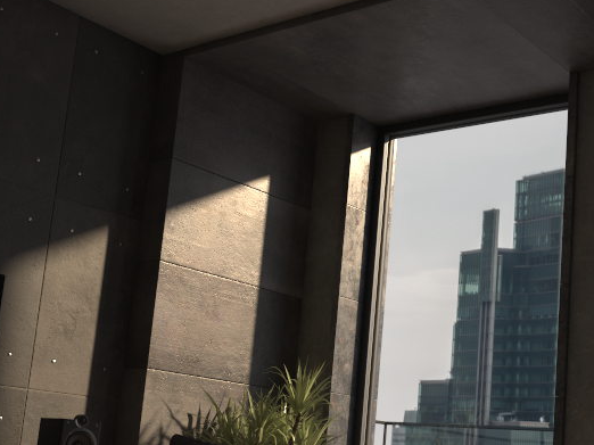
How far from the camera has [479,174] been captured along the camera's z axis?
6.14 meters

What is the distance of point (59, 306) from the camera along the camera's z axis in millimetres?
5381

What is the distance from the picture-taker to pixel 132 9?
552 cm

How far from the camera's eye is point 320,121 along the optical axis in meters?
6.77

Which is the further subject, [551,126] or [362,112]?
[362,112]

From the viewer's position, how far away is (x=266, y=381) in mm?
6197

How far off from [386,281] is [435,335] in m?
0.54

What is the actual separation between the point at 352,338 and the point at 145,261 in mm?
1429

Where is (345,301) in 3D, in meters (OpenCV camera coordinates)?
(0.31, 0.50, 6.31)

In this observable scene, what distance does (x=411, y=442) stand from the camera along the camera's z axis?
6.00m

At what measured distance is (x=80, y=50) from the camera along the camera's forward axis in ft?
18.5

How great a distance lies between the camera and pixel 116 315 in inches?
222

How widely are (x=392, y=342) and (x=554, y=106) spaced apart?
1756 mm

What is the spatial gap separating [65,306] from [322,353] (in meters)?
1.67

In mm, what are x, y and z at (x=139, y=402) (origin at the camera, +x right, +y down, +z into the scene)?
(-851, 977, 5494)

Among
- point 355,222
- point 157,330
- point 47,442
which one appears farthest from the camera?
point 355,222

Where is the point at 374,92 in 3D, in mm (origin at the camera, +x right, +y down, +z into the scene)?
(478, -788, 6165)

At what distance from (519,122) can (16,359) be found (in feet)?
10.4

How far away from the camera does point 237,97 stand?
20.5 ft

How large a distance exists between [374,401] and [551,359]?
1.25 m

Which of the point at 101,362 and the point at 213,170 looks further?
the point at 213,170

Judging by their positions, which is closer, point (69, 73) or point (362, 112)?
point (69, 73)

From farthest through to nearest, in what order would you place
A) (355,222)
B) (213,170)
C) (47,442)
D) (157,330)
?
(355,222)
(213,170)
(157,330)
(47,442)
